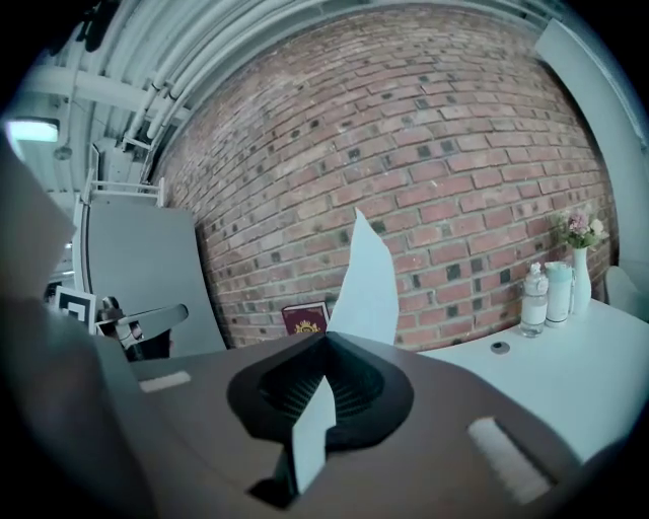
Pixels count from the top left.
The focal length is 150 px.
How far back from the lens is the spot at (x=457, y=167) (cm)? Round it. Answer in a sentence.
The range from the camera to the spot at (x=457, y=167) is 32 cm.
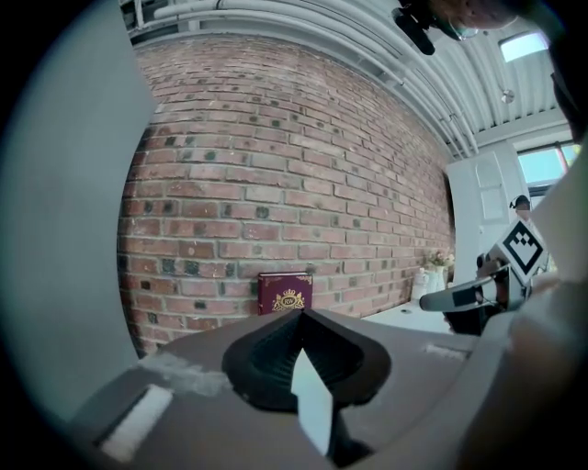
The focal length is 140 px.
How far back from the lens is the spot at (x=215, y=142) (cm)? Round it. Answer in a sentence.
The range from the camera to the spot at (x=215, y=142) is 36 cm.
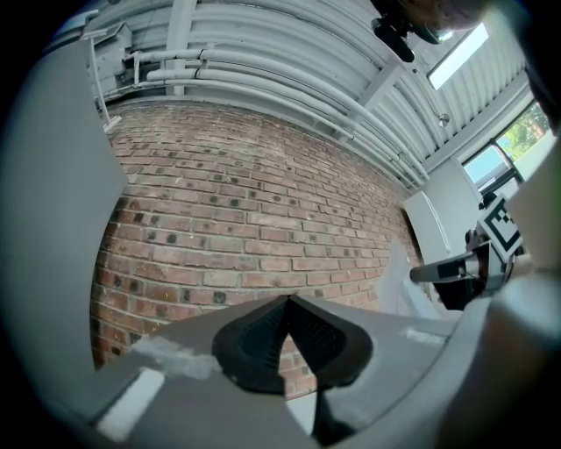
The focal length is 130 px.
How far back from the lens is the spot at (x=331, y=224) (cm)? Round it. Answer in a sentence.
The range from the camera to the spot at (x=331, y=224) is 66 cm.
